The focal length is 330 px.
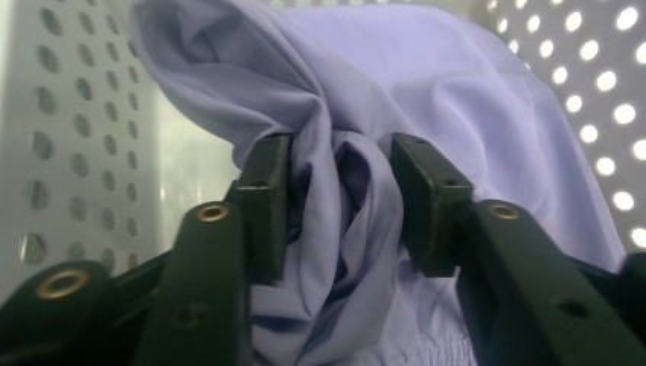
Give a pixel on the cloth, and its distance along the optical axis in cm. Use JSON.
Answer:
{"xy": [427, 69], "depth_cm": 13.4}

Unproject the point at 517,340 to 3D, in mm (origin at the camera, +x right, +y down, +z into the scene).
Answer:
(33, 27, 55)

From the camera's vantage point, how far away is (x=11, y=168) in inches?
3.27

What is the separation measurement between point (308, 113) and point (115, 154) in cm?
8.3

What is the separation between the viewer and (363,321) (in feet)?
0.301

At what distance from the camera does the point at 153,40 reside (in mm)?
103

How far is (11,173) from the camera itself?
0.083 meters

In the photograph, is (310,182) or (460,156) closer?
(310,182)

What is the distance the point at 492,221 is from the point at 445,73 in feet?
0.265

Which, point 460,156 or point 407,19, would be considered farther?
point 407,19

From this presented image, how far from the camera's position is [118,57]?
14.6cm

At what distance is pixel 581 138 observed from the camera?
0.461 ft

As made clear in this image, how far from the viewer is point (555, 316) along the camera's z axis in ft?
0.166

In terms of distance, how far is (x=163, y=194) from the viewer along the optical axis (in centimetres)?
16.2

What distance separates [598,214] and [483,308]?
0.283 feet

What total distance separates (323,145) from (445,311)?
71 millimetres

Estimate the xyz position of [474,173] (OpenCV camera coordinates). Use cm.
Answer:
(5.6, -0.4, 12.1)

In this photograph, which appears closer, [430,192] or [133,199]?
[430,192]
